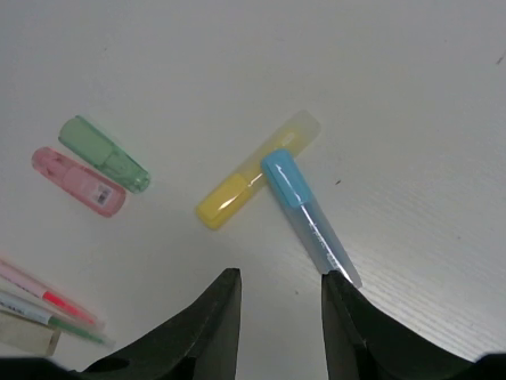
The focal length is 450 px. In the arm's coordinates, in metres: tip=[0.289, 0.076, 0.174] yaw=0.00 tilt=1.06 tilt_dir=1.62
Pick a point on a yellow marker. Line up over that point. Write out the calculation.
Yellow marker: at (220, 204)
Where the gripper would land: (304, 295)
Gap right in the image: about -0.062 m
Gap up in the image: about 0.068 m
Image right, in the arm's axes = (cos(yaw), sin(yaw)) = (cos(0.00), sin(0.00)) = (1.000, 0.000)
Image up, in the arm's axes = (-sin(yaw), cos(yaw)) = (0.000, 1.000)
Move = gap right * image right + gap up * image up = -0.062 * (1.000, 0.000) + 0.068 * (0.000, 1.000) = (-0.062, 0.068) m
Goal = tip + move = (0.289, 0.076) + (-0.062, 0.068) = (0.227, 0.144) m
Distance to move = sqrt((-0.062)^2 + 0.068^2) = 0.092 m
Already lined up (within 0.02 m)? 0.092 >= 0.02, so no
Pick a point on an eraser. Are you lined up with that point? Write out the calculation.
Eraser: at (8, 329)
Where the gripper would land: (304, 295)
Gap right in the image: about -0.227 m
Gap up in the image: about -0.024 m
Image right, in the arm's axes = (cos(yaw), sin(yaw)) = (cos(0.00), sin(0.00)) = (1.000, 0.000)
Image up, in the arm's axes = (-sin(yaw), cos(yaw)) = (0.000, 1.000)
Move = gap right * image right + gap up * image up = -0.227 * (1.000, 0.000) + (-0.024) * (0.000, 1.000) = (-0.227, -0.024) m
Goal = tip + move = (0.289, 0.076) + (-0.227, -0.024) = (0.062, 0.052) m
Distance to move = sqrt((-0.227)^2 + (-0.024)^2) = 0.228 m
Lined up (within 0.02 m)? 0.228 >= 0.02, so no
